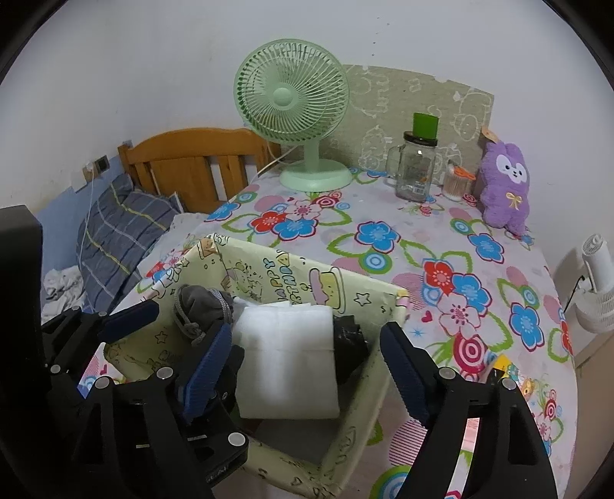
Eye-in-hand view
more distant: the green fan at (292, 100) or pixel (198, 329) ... the green fan at (292, 100)
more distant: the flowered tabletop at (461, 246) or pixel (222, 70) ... pixel (222, 70)
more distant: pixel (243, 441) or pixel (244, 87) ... pixel (244, 87)
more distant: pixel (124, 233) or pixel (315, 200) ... pixel (124, 233)
